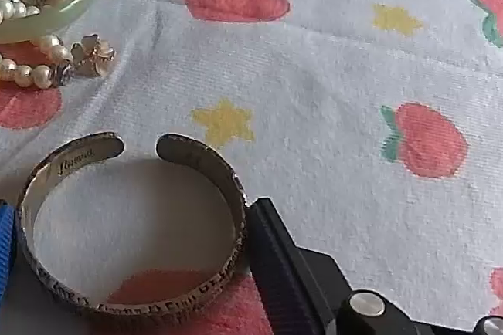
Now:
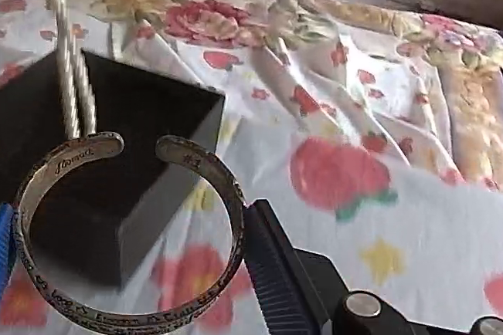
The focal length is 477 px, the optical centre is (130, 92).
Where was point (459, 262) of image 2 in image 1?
out of view
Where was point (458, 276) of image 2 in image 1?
out of view
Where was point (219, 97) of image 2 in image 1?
out of view
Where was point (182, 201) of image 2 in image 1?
out of view
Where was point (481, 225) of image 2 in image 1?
out of view
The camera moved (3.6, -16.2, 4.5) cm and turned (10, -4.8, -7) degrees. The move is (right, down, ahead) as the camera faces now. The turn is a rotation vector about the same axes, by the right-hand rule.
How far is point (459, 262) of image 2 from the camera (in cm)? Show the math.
Same point in image 1: out of view, so can't triangulate
Depth by eye ≈ 23.9 cm
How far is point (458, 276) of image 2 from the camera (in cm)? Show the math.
Same point in image 1: out of view, so can't triangulate
Depth by eye ≈ 23.0 cm
